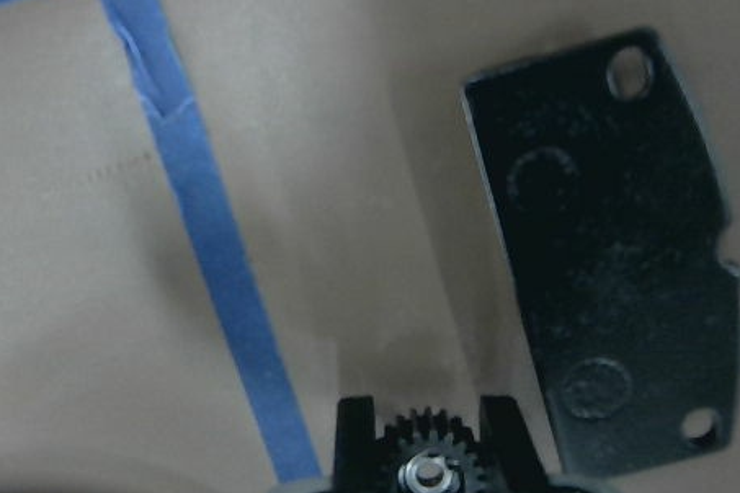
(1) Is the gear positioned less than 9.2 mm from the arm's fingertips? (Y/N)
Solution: N
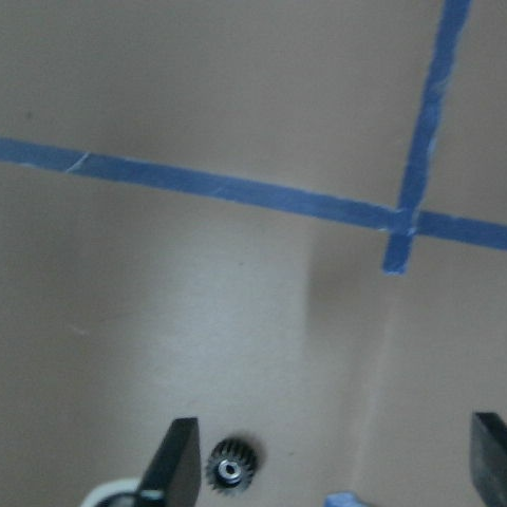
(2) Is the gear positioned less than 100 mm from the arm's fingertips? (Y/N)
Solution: Y
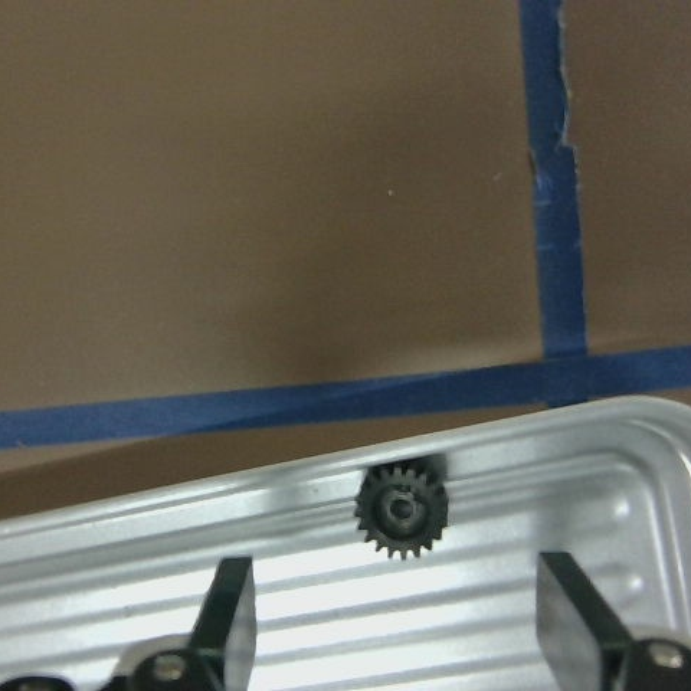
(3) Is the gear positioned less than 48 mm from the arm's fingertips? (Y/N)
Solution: Y
